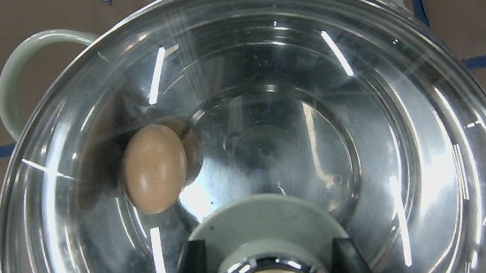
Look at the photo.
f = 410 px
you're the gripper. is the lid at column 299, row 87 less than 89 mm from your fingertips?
no
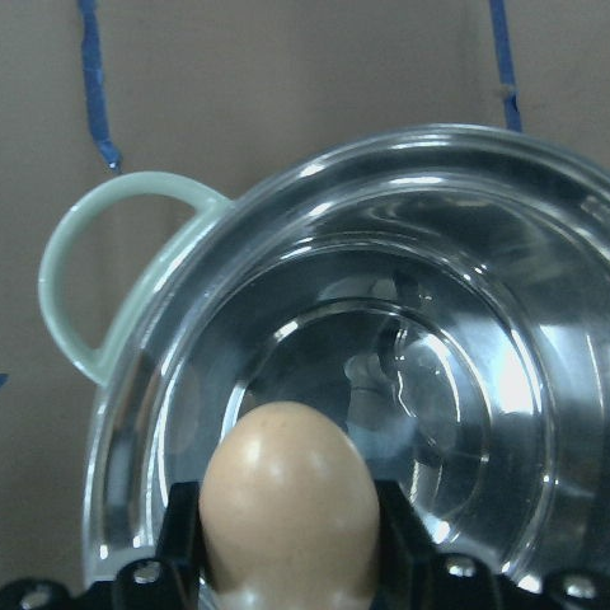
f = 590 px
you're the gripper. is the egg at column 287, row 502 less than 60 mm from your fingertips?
yes
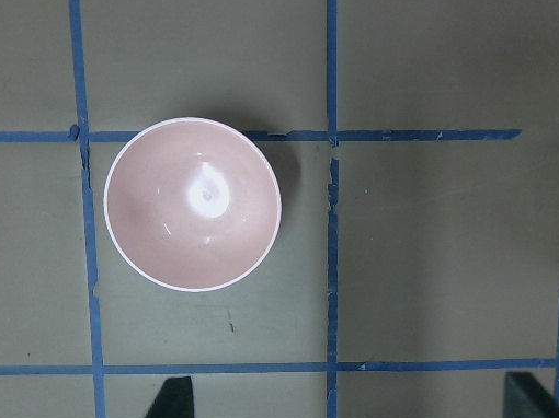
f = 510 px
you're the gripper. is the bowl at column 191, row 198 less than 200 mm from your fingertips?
no
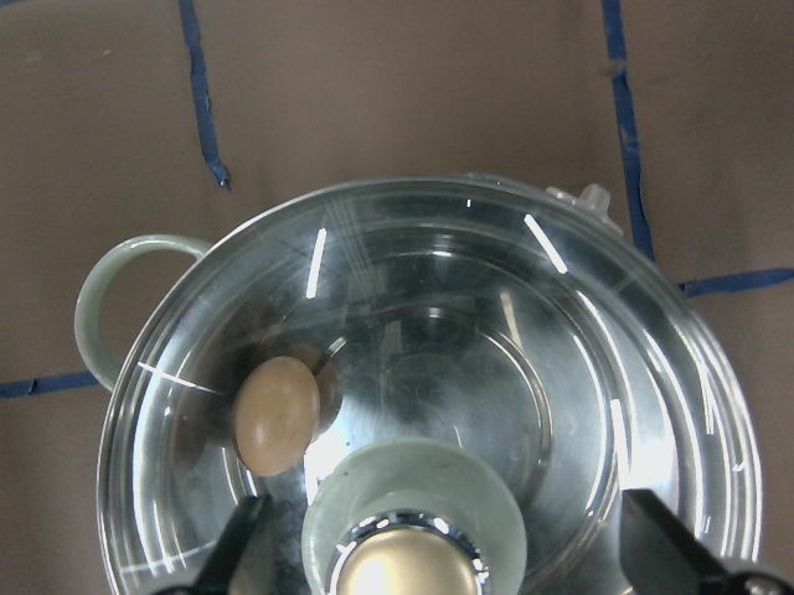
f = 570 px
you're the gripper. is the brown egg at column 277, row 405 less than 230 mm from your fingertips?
yes
